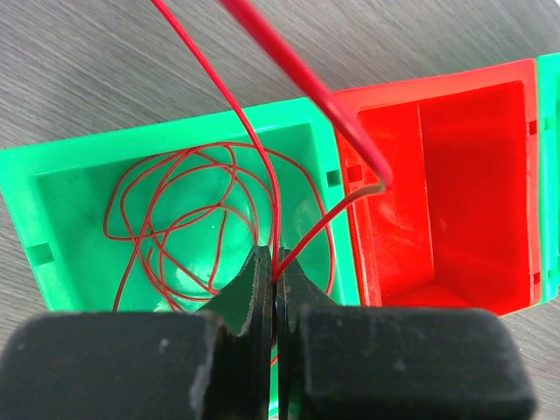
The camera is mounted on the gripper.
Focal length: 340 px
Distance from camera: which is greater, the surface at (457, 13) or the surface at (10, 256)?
The surface at (457, 13)
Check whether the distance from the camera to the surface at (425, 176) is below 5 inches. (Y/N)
N
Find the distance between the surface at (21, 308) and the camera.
Around 7.2 inches
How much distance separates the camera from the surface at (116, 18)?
Around 7.0 inches
